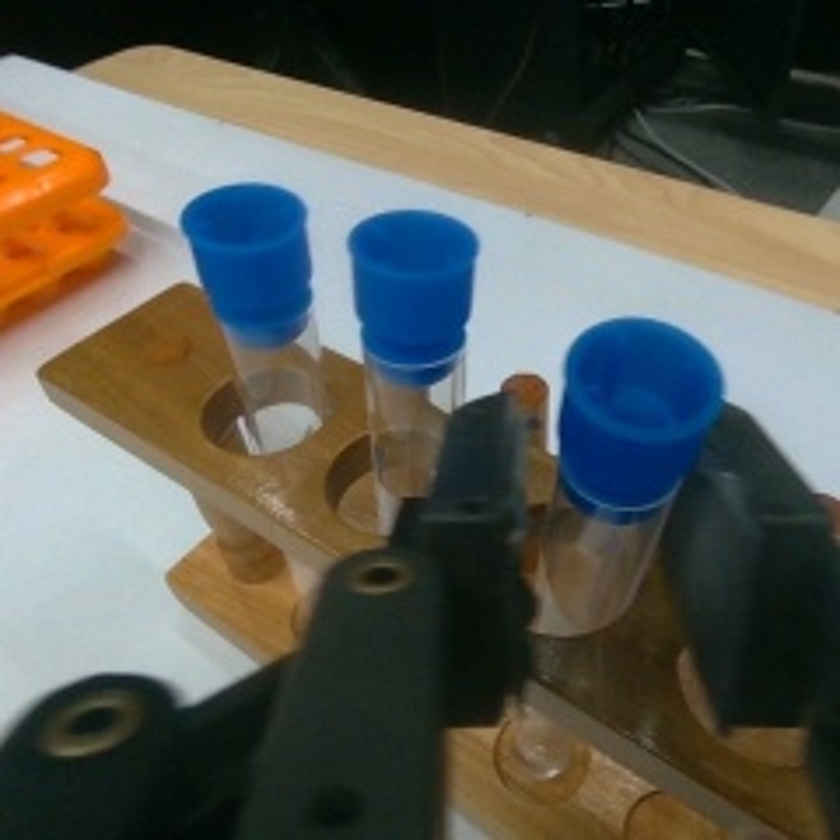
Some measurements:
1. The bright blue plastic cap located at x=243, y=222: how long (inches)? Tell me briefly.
Roughly 0.9 inches.
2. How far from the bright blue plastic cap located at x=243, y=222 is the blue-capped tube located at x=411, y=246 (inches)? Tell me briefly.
Around 1.0 inches.
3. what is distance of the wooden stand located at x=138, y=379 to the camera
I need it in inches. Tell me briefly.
5.4 inches from the camera.
